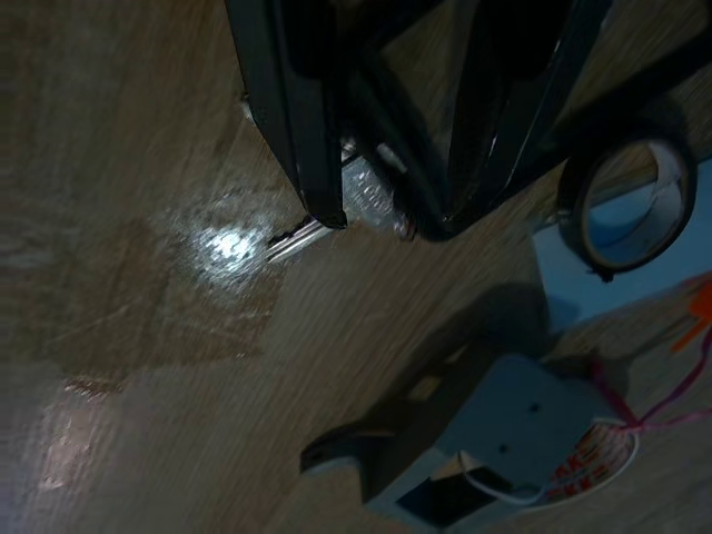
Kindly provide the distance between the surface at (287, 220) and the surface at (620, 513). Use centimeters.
34.3
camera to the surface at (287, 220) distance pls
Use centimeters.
13.7
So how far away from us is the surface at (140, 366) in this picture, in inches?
6.5
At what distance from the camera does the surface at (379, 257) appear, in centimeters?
15.1
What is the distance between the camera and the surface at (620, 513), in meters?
0.321
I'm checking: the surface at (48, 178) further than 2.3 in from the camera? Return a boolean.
True
